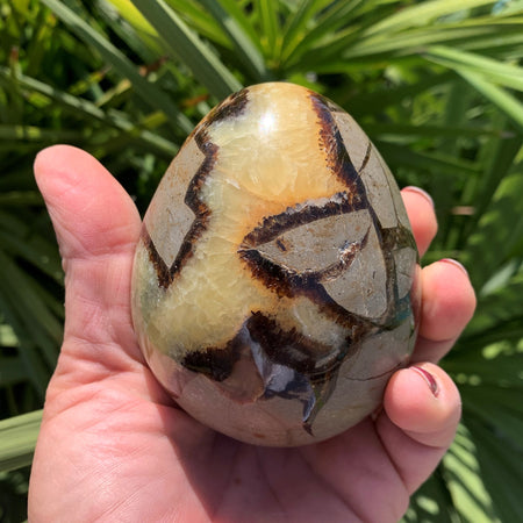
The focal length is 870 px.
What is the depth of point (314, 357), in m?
0.233
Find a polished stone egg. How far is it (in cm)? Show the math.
Position in the image: (276, 271)
Endpoints: (276, 83), (276, 445)
Apparent span = 445 − 83 = 362 px
Physical span ≈ 9.8 cm
Depth = focal length × physical span / apparent span = 870 × 9.8 / 362 = 23.6 cm
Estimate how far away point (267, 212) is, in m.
0.230
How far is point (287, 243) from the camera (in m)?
0.230
